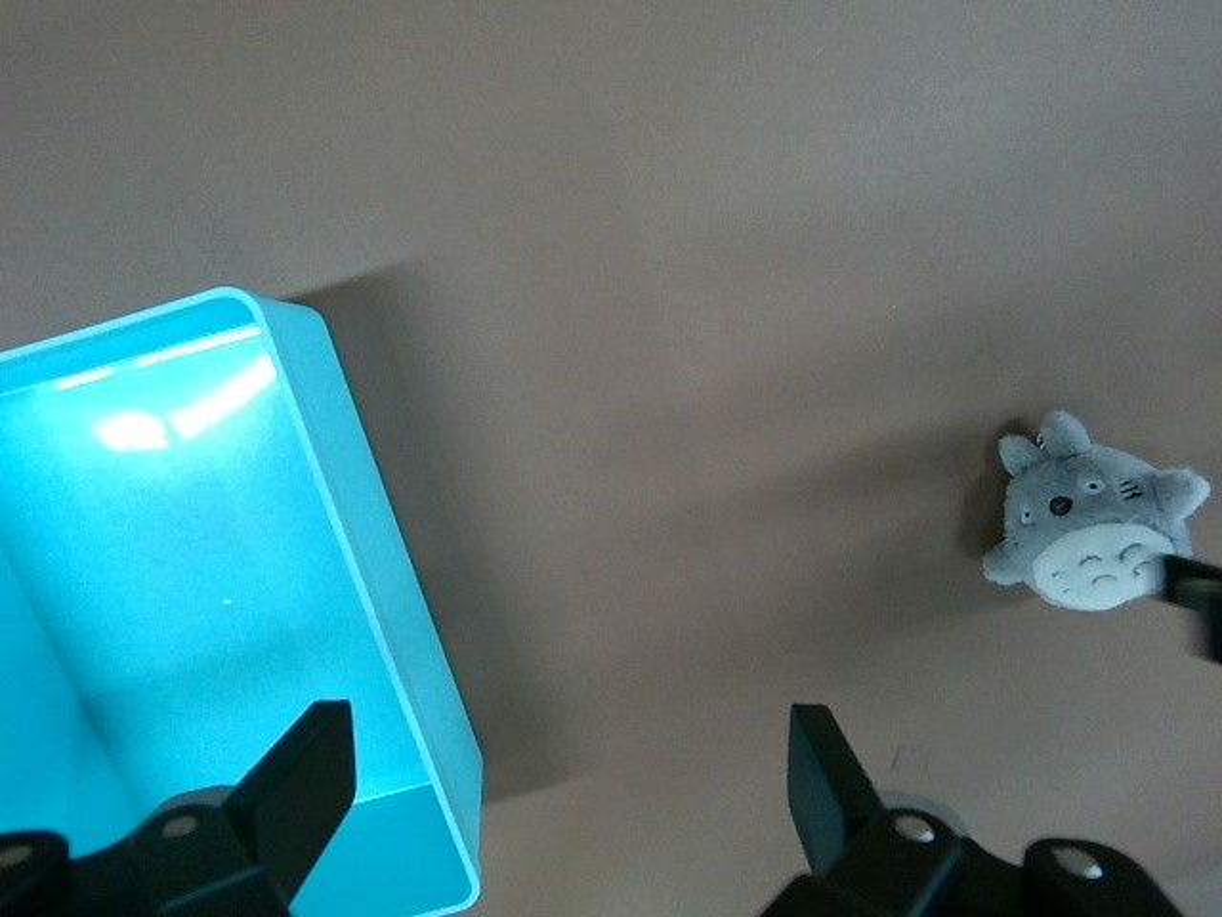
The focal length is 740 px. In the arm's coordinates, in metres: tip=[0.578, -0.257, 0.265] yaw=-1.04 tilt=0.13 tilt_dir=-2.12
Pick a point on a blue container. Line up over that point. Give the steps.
Blue container: at (193, 556)
Going straight down, the gripper lands at: (569, 479)
Gap right in the picture ≈ -0.218 m
Gap up in the picture ≈ -0.038 m
Picture right, in the arm's axes = (cos(yaw), sin(yaw)) = (cos(-1.04), sin(-1.04)) = (0.506, -0.862)
Picture up, in the arm's axes = (-sin(yaw), cos(yaw)) = (0.862, 0.506)
Move = gap right * picture right + gap up * picture up = -0.218 * (0.506, -0.862) + (-0.038) * (0.862, 0.506) = (-0.143, 0.169) m
Target = tip + move = (0.578, -0.257) + (-0.143, 0.169) = (0.435, -0.088) m
Distance to move = sqrt((-0.143)^2 + 0.169^2) = 0.221 m
Lined up before moving (within 0.02 m)? 0.221 >= 0.02, so no
